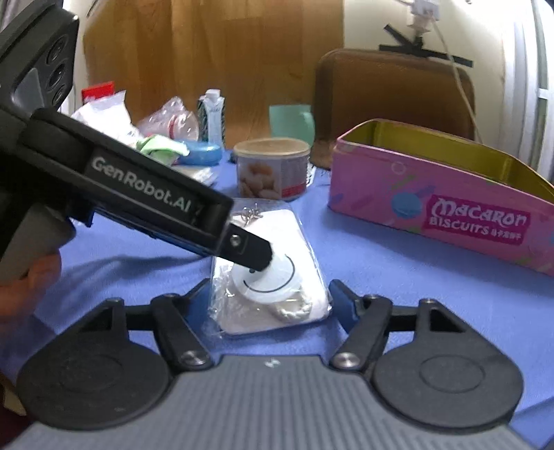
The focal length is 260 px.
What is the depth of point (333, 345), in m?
0.12
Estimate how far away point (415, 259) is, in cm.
18.3
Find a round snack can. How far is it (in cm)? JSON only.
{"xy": [272, 166], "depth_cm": 25.3}
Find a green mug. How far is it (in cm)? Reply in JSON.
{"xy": [289, 120], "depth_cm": 43.2}
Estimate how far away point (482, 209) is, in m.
0.17
